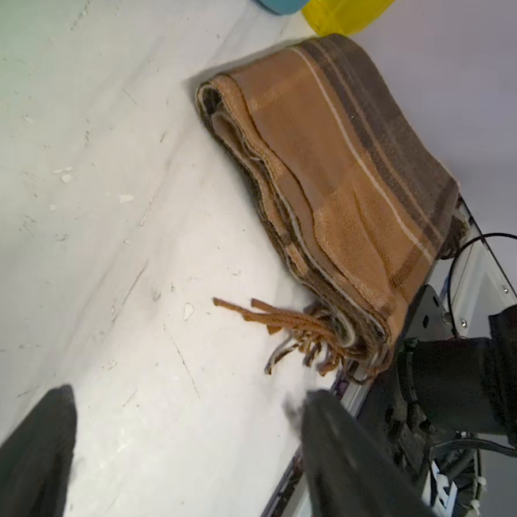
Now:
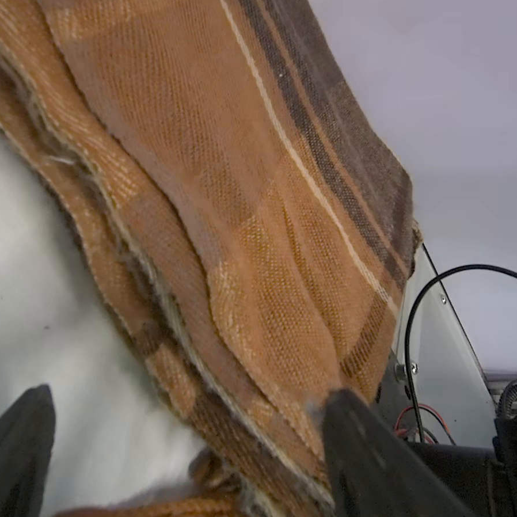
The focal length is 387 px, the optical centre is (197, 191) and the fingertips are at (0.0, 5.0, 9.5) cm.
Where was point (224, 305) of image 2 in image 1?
[320, 230]
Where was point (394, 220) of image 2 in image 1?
[435, 207]
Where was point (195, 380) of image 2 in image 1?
[307, 262]
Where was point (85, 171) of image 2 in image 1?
[262, 163]
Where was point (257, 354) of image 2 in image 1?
[338, 256]
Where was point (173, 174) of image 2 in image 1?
[296, 166]
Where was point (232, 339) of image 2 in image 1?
[325, 247]
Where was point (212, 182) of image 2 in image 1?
[314, 172]
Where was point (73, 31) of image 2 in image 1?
[255, 107]
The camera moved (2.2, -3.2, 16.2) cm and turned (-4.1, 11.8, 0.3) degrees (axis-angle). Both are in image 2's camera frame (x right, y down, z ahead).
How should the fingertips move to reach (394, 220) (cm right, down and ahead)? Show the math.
Match in image 1: (435, 207)
Lens distortion: small
Without the rotation = (435, 207) rotated by (4.1, -11.8, -0.3) degrees = (336, 178)
Shift in x = 336 - 394 = -58 px
Pixels from centre = 336 - 197 = 139 px
Depth = (focal length * move right - pixels from centre * move ahead) / shift = (387 * 2.2 - 139 * 16.2) / (-58) = (851.4 - 2251.8) / (-58) = -1400.4 / (-58) = 24.1 cm
Right of the camera = (x - centre x) * depth / focal length = (394 - 197) * 24.1 / 387 = 12.3 cm
Down from the camera = (y - centre y) * depth / focal length = (220 - 191) * 24.1 / 387 = 1.8 cm
Offset = (right, down, depth) - fingertips = (12.3, 1.8, 24.1) - (0.0, 5.0, 9.5) = (12.3, -3.2, 14.6) cm
Between the fingers? no
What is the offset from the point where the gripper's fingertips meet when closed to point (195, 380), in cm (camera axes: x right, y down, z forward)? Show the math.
Match in image 1: (307, 262)
Lens distortion: small
Without the rotation = (307, 262) rotated by (4.1, -11.8, -0.3) degrees = (224, 231)
Shift in y = 231 - 380 = -149 px
Pixels from centre = 231 - 191 = 40 px
Depth = (focal length * move down - pixels from centre * move ahead) / shift = (387 * (-3.2) - 40 * 16.2) / (-149) = (-1238.4 - 648) / (-149) = -1886.4 / (-149) = 12.7 cm
Right of the camera: about -0.1 cm
Down from the camera: about 5.8 cm
Offset = (right, down, depth) - fingertips = (-0.1, 5.8, 12.7) - (0.0, 5.0, 9.5) = (-0.1, 0.8, 3.2) cm
Between the fingers? no
